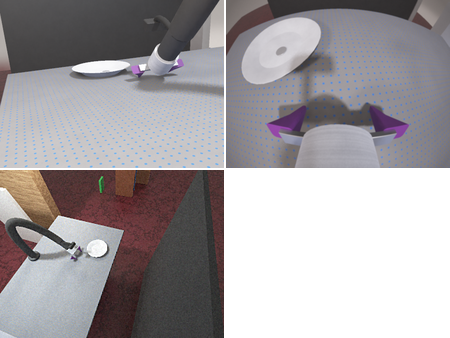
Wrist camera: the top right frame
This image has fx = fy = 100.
Which one is closer up, point <299, 69> or point <312, 26>?
point <299, 69>
What is the depth value of the coin at pixel <281, 51>?
~14.9 cm
Which of point <414, 29> and the plate at pixel <274, 38> is at the front, depth-wise?
the plate at pixel <274, 38>
How far is point <293, 49> from me, looking through this camera?
~15.3 cm
How far away from the viewer does point <246, 90> sit?
~12.2 cm
What's the 3D distance the coin at pixel <281, 51> to the plate at pixel <274, 38>?
~6.2 cm
Does point <370, 69> fall at a range of less than 35 cm from the camera? Reply YES or NO.
YES
